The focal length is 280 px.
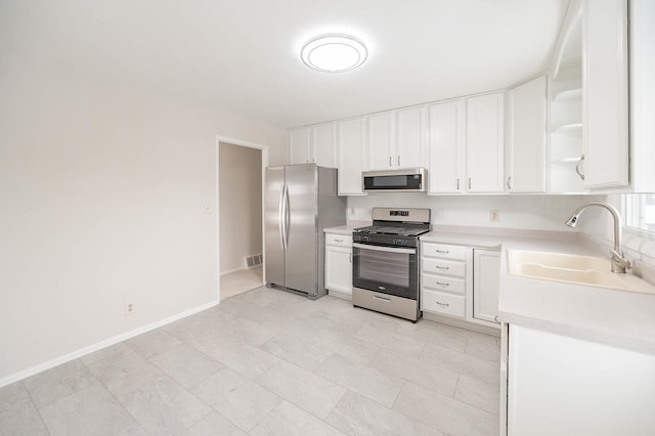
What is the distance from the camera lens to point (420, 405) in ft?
5.90

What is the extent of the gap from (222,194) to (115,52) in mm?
2925

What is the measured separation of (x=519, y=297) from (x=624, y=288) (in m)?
0.55

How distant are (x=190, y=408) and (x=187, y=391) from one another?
19 cm

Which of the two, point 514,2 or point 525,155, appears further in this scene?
point 525,155

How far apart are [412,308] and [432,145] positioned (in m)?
1.83

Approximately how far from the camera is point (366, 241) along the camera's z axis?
10.7 ft

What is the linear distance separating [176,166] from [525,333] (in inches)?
129

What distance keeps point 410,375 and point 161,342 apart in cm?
226

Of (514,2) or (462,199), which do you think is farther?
(462,199)

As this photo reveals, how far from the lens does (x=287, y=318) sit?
3.09 m

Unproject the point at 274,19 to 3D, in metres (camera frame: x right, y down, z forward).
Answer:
(-0.32, -1.21, 1.70)

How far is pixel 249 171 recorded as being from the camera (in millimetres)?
5289

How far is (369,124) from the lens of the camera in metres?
3.59

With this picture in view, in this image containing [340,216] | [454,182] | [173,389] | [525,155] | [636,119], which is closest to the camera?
[636,119]

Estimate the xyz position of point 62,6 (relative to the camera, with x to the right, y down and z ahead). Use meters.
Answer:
(-1.50, -1.20, 1.57)

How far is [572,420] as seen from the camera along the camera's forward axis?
2.95 feet

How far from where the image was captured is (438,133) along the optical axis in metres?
3.12

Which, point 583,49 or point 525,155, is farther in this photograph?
point 525,155

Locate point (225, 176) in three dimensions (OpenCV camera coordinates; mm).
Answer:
(-1801, -733, 4895)

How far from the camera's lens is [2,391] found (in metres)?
1.97

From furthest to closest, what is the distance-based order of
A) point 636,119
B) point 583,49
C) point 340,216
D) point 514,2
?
point 340,216 → point 514,2 → point 583,49 → point 636,119

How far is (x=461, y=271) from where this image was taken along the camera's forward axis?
278 cm
